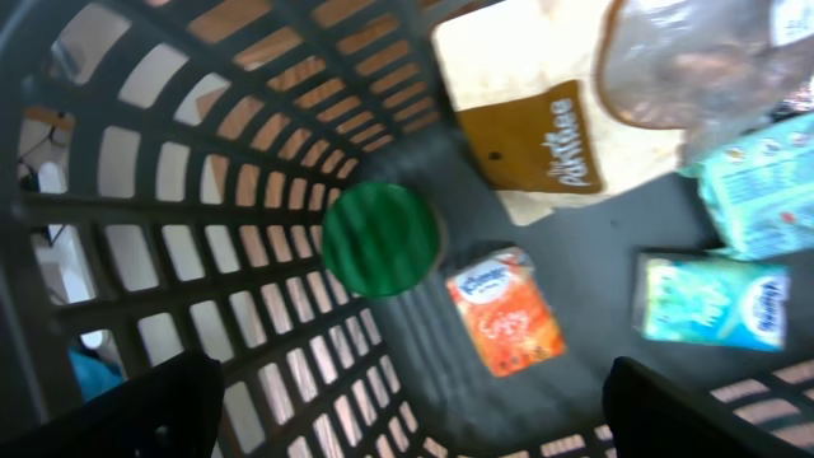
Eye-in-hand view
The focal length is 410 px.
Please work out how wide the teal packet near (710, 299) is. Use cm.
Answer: 5.1 centimetres, roughly.
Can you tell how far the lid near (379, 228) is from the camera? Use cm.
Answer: Its depth is about 22.6 centimetres.
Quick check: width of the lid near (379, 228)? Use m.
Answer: Around 0.065 metres across.
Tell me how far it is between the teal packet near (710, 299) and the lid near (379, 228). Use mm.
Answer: That's roughly 197 millimetres.
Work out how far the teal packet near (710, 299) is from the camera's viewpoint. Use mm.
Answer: Approximately 239 millimetres.
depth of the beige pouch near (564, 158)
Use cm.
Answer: Around 21.7 centimetres.
